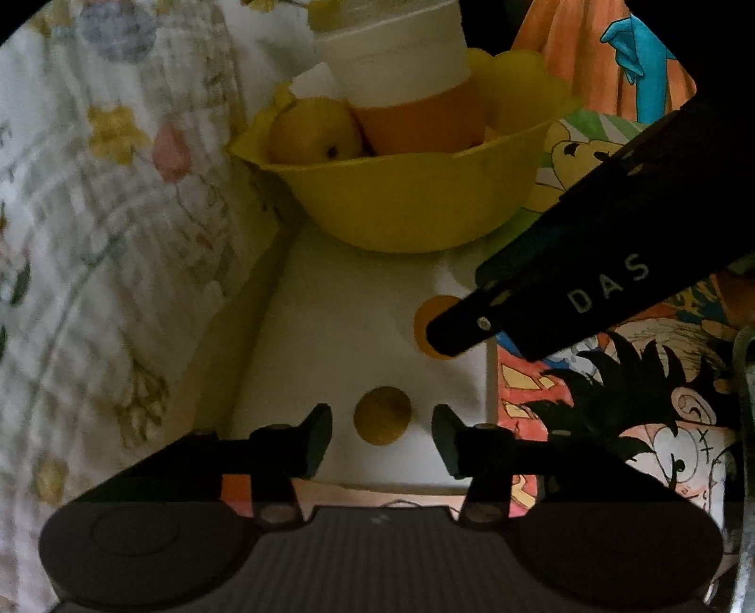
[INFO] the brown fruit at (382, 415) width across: 32 mm
